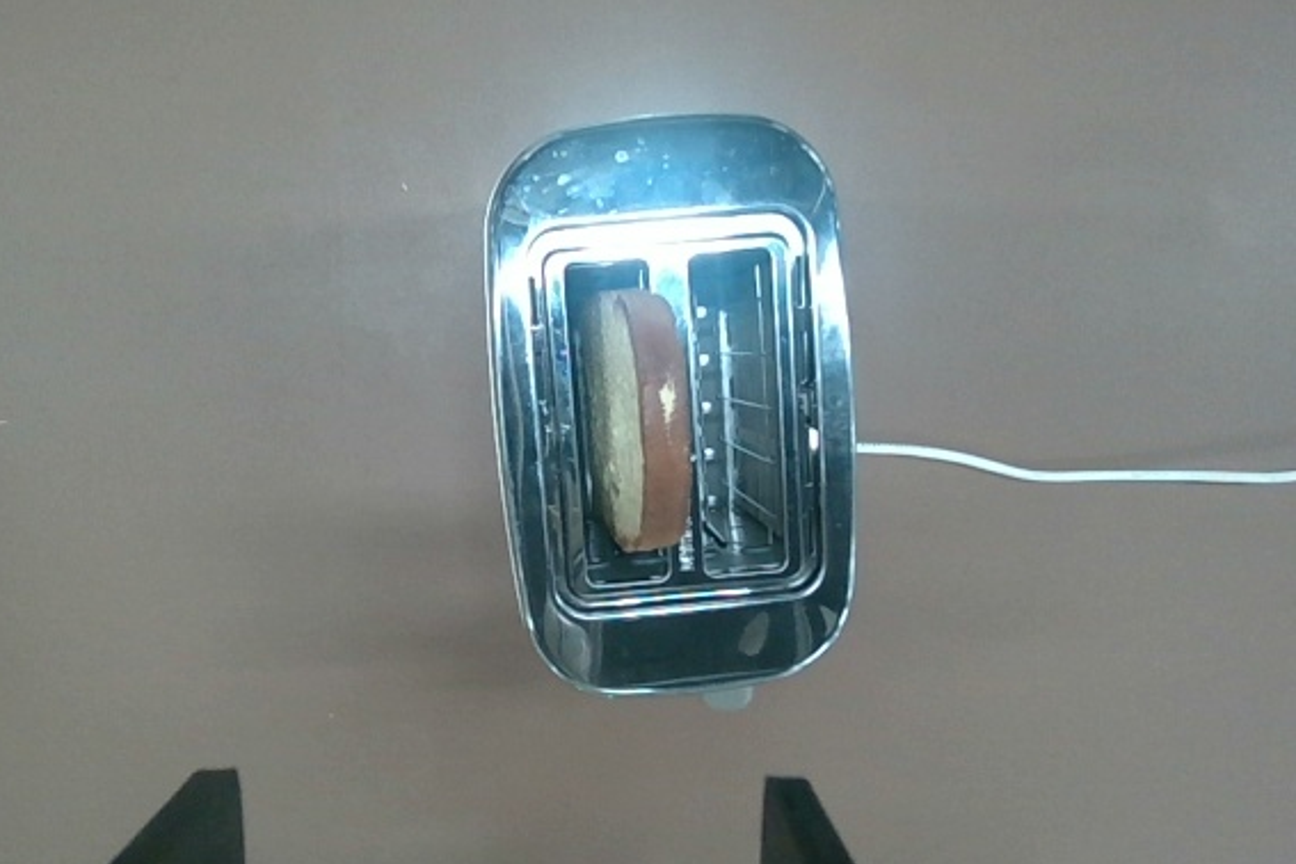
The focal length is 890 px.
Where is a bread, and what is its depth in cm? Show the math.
Location: (638, 403)
Edge pixels: (629, 292), (649, 549)
Size in the image = sqrt((649 - 629)**2 + (549 - 292)**2) = 258 px
Real size ~ 9.9 cm
Distance = focal length * real size / size in the image = 890 * 9.9 / 258 = 34.2 cm
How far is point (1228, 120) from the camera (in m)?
0.545
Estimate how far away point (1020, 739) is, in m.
0.599
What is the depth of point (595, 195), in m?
0.365
